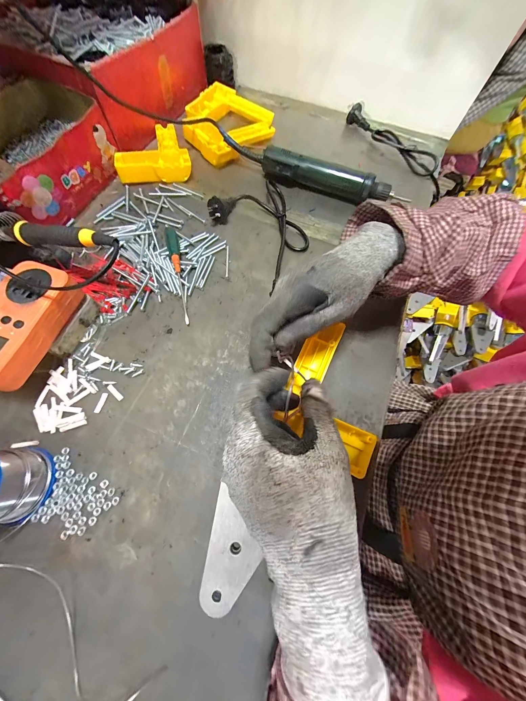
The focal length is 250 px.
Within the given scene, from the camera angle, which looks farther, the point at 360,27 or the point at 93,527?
the point at 360,27

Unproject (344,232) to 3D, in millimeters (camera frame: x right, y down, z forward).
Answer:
(92, -134, 282)

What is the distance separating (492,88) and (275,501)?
48.42 inches

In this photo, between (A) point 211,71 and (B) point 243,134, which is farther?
(A) point 211,71

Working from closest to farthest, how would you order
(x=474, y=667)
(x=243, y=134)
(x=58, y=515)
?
(x=474, y=667) → (x=58, y=515) → (x=243, y=134)

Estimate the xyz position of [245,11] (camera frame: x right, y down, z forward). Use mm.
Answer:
(-35, -677, 497)

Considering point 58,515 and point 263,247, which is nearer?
point 58,515

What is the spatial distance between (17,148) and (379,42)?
23.34 inches

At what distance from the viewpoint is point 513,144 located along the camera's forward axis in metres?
1.201

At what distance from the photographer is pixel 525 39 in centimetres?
63.9

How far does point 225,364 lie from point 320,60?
27.09 inches

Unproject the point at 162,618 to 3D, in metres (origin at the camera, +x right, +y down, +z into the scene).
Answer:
(-0.083, 0.222, 0.206)

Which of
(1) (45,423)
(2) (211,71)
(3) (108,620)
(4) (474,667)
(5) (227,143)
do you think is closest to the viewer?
(4) (474,667)

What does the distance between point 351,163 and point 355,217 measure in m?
0.345

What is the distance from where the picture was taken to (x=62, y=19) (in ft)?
1.271

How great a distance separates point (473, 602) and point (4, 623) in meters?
0.361

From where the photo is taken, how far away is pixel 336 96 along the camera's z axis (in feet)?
2.005

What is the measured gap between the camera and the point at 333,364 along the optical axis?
303 mm

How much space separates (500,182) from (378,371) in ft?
5.837

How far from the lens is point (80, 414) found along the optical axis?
26.5cm

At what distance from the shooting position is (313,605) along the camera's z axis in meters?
0.123

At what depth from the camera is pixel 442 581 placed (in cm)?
19.3

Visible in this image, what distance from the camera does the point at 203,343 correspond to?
12.11 inches
